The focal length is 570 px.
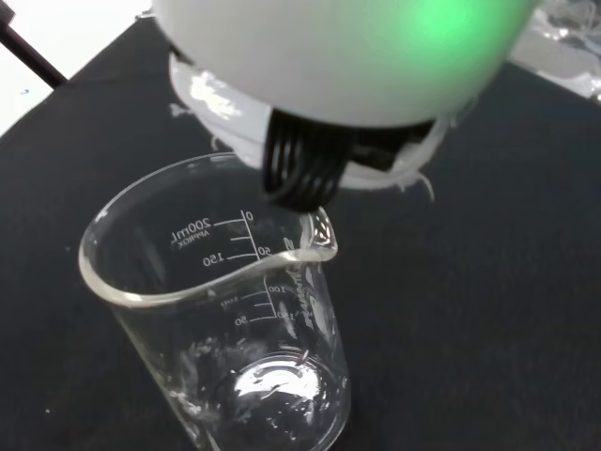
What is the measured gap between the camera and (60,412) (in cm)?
24.2

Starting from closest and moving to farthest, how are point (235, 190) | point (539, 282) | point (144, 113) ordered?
point (235, 190) < point (539, 282) < point (144, 113)

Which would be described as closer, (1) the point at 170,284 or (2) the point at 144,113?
(1) the point at 170,284

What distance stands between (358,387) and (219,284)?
0.340ft

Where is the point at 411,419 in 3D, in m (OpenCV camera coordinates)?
(0.039, 0.070, 0.208)

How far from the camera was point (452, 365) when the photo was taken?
0.223 meters

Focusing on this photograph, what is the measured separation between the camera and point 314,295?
17.6 cm

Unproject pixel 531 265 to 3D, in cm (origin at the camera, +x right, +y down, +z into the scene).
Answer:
(10.0, 1.7, 25.5)

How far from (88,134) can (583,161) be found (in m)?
0.346

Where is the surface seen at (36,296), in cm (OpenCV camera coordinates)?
(-14.1, 3.7, 30.6)

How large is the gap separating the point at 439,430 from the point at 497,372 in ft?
0.109

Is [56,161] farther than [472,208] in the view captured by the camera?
Yes

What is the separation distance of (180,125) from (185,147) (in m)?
0.035

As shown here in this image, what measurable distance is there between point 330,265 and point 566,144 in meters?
0.151

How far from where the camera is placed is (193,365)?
160 mm

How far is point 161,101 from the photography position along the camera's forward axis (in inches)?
18.42

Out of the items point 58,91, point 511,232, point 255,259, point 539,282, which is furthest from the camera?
point 58,91

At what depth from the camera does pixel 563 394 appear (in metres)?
0.205

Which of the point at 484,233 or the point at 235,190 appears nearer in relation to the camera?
the point at 235,190

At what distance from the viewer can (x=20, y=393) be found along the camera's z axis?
25.5 cm

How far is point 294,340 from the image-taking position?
17.5cm

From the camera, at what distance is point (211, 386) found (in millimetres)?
166

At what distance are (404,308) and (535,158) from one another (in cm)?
12.7
